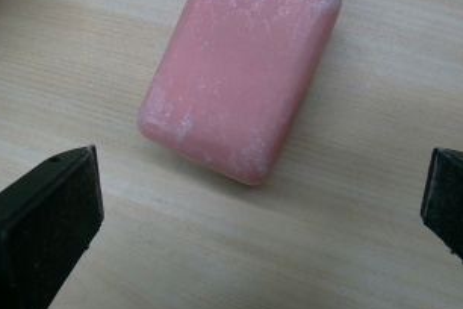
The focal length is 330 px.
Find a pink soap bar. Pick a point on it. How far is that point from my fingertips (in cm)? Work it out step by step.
Where the fingertips would meet: at (256, 161), depth ≈ 11.2 cm
Pink soap bar: at (256, 21), depth ≈ 11.4 cm
Ahead = object depth - fingertip depth = 11.4 - 11.2 = 0.2 cm
Right of the fingertips ≈ 0.0 cm
Down from the fingertips ≈ -4.8 cm
Straight-line distance = √(ahead² + right² + down²) = √(0.2² + 0.0² + (-4.8)²) = 4.8 cm
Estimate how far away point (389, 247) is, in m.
0.132
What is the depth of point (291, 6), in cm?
11.2
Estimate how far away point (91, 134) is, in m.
0.154
